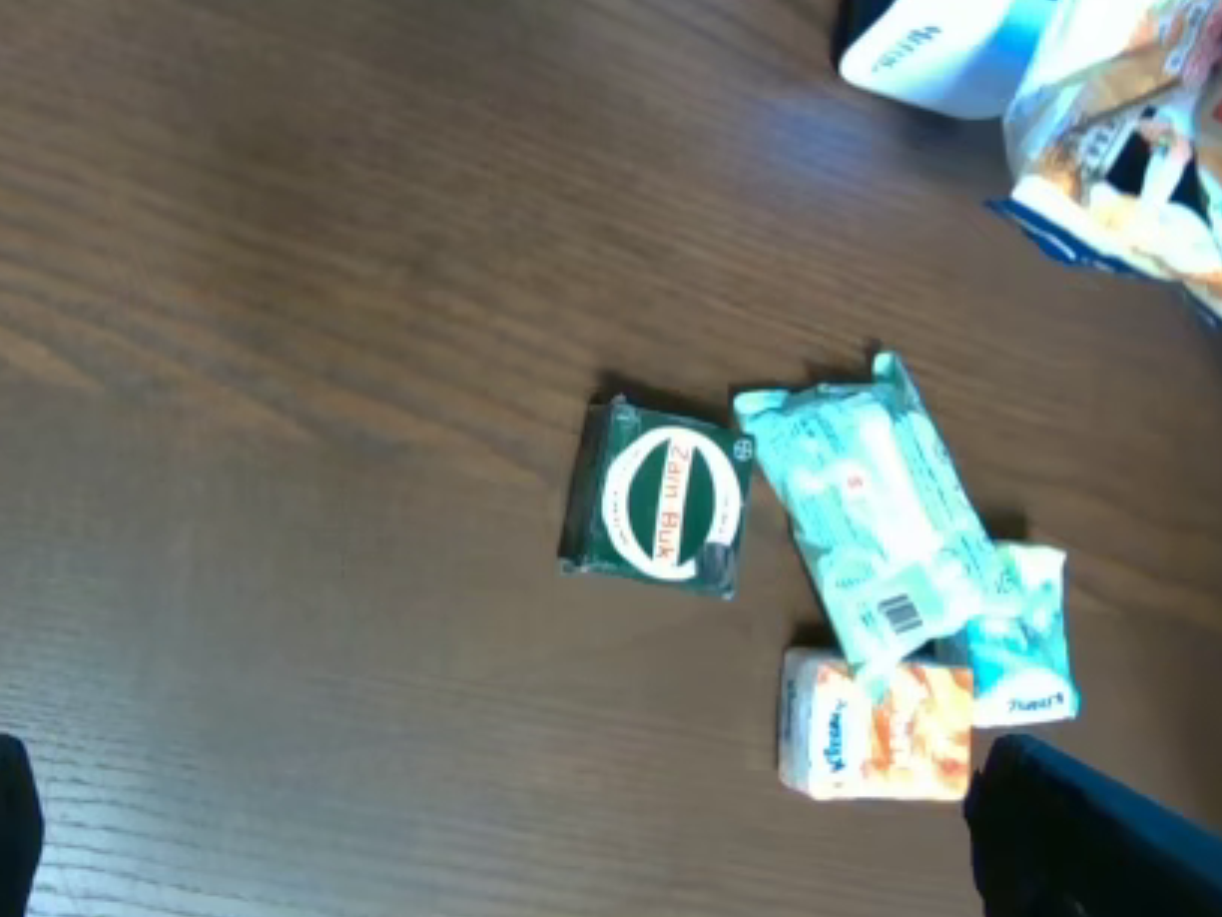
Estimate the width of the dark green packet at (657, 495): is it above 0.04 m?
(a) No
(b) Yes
b
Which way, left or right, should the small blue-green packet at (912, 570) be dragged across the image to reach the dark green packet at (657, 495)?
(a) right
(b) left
b
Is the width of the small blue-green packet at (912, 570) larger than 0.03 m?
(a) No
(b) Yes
b
